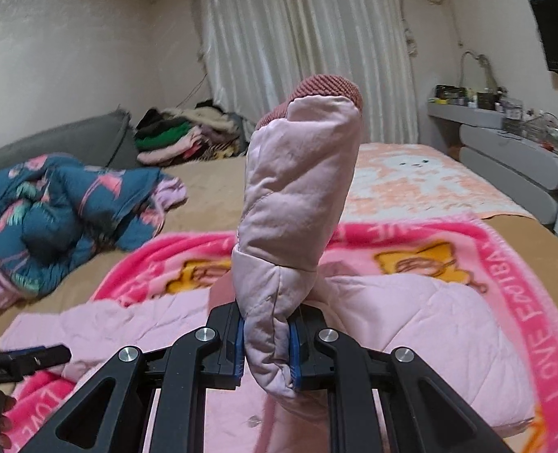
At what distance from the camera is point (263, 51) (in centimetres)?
207.6

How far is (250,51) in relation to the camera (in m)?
2.103

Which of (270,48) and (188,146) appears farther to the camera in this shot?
(270,48)

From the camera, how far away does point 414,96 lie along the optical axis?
203.8cm

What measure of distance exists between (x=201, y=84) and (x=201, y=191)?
195.5cm

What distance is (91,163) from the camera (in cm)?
132.9

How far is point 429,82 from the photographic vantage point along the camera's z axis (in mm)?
1980

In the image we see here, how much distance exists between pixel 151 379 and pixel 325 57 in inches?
103.99

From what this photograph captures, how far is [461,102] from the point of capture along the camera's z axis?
1.771m

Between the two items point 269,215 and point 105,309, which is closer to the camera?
point 269,215

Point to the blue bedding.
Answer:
[43, 218]

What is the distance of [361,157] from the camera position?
1175 mm

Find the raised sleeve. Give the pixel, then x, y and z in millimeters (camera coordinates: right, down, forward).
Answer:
(292, 210), at (5, -5, 84)

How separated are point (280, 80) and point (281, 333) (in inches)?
102.47

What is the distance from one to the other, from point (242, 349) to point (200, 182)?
4.032 feet

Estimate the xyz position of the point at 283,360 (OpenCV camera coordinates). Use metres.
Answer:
(0.002, 0.049, 0.082)

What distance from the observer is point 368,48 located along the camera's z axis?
6.290 feet

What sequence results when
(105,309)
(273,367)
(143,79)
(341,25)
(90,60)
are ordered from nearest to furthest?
(273,367)
(105,309)
(90,60)
(341,25)
(143,79)

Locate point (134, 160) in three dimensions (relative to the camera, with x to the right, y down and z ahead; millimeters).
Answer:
(-1184, -551, 1771)

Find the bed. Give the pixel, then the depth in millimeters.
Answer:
[206,177], 1283 millimeters
